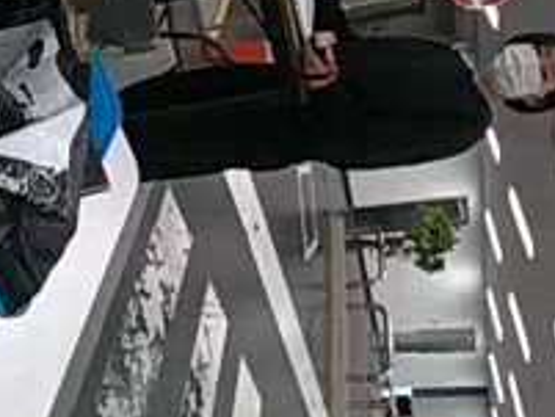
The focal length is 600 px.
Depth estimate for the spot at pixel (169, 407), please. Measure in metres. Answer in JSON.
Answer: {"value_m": 2.83}
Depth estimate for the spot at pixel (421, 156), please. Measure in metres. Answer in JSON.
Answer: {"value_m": 1.49}
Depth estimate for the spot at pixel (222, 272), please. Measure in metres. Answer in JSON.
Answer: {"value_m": 3.87}
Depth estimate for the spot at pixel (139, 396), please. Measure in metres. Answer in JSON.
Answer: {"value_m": 2.54}
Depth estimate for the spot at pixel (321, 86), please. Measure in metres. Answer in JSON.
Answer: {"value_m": 1.39}
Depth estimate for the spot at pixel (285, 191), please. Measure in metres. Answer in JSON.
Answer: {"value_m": 6.38}
